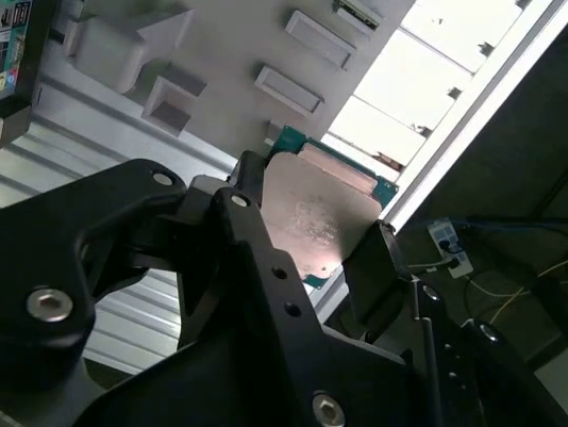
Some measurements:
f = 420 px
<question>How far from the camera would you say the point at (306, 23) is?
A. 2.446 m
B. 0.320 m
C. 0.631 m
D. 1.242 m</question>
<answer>B. 0.320 m</answer>
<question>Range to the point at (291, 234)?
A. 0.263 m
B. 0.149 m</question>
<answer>B. 0.149 m</answer>
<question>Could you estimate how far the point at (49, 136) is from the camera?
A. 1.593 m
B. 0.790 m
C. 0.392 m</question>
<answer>C. 0.392 m</answer>
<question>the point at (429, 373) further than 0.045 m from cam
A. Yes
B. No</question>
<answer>A. Yes</answer>
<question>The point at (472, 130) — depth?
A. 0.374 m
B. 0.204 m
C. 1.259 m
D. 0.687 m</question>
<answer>A. 0.374 m</answer>
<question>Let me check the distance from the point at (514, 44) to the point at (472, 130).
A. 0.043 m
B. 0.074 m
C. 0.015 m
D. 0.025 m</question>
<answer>B. 0.074 m</answer>
